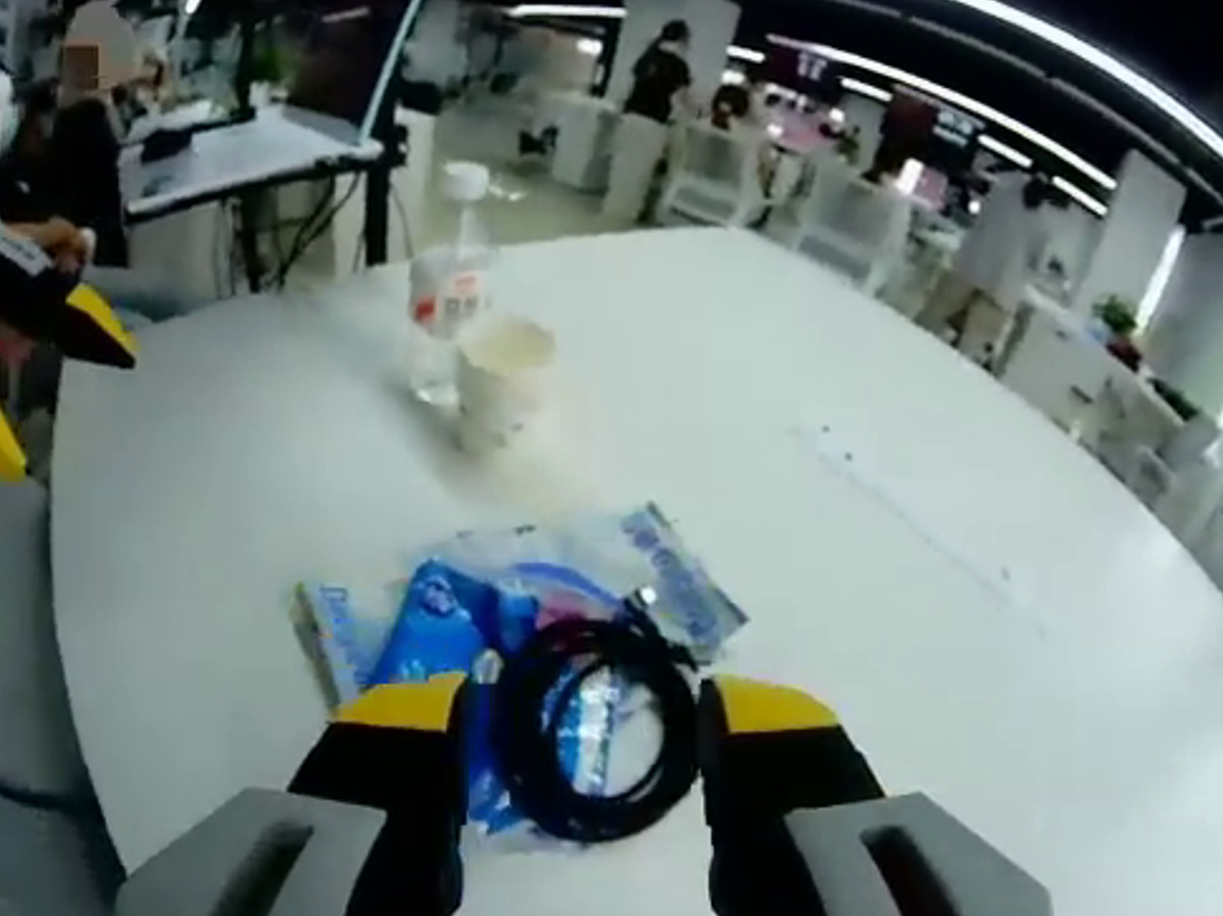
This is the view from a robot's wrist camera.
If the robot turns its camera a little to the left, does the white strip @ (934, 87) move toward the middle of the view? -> No
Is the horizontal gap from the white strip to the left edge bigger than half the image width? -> Yes
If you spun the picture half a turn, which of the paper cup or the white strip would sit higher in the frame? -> The paper cup
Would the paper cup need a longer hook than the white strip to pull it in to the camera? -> No
